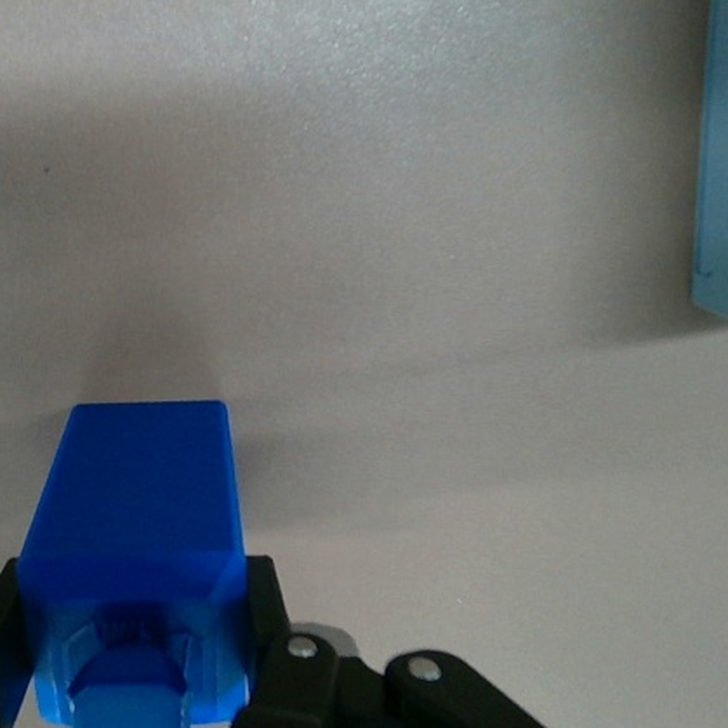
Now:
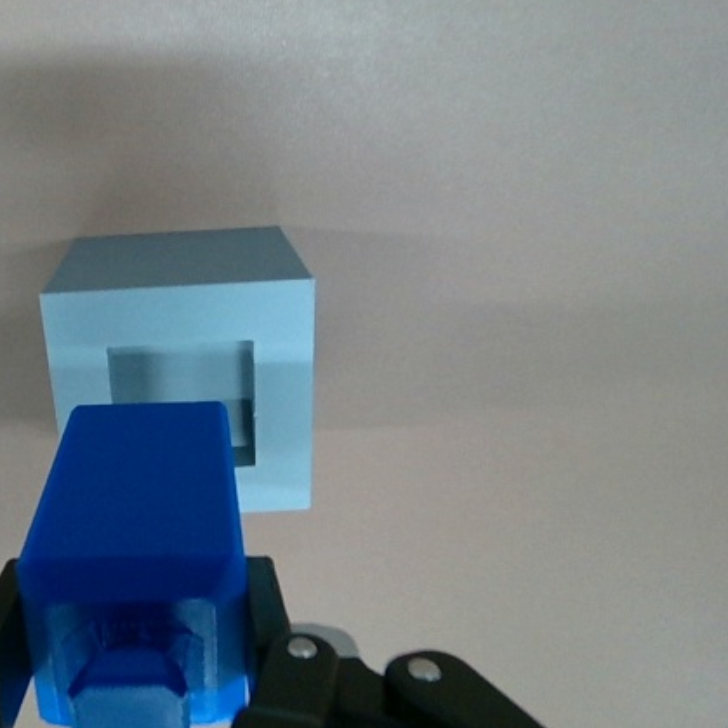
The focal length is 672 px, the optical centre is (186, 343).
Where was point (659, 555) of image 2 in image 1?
out of view
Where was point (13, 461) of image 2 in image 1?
[521, 406]
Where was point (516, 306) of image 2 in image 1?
out of view
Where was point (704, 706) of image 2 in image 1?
out of view
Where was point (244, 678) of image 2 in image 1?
moved
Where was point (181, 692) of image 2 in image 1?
moved
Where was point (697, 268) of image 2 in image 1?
out of view
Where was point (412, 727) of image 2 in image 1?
on the gripper
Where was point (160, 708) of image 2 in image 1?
moved
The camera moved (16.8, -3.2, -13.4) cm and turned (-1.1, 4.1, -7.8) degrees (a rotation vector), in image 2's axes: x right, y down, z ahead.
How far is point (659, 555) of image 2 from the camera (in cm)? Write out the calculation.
In image 1: out of view, so can't triangulate
Depth by eye: about 36.5 cm
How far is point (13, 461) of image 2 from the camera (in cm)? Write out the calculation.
In image 1: (521, 406)
Lens distortion: small
Without the rotation = (521, 406) rotated by (1.1, -4.1, 7.8) degrees = (452, 431)
Shift in x = 452 - 13 = 439 px
Pixels from centre = 452 - 186 = 266 px
Depth = (focal length * move right - pixels from centre * move ahead) / shift = (672 * 16.8 - 266 * (-13.4)) / 439 = (11289.6 - (-3564.4)) / 439 = 14854 / 439 = 33.8 cm
